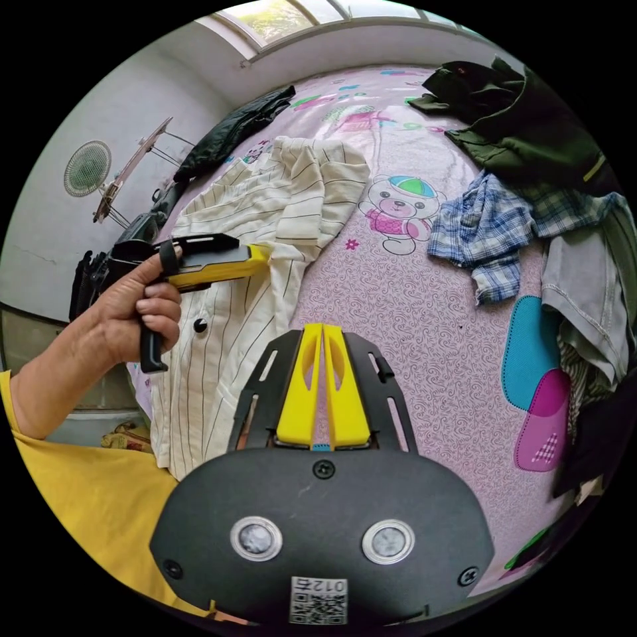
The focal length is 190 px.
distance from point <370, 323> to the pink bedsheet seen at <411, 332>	3.9 centimetres
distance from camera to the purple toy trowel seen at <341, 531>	can't see any purple toy trowel
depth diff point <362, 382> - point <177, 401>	-17.3 centimetres
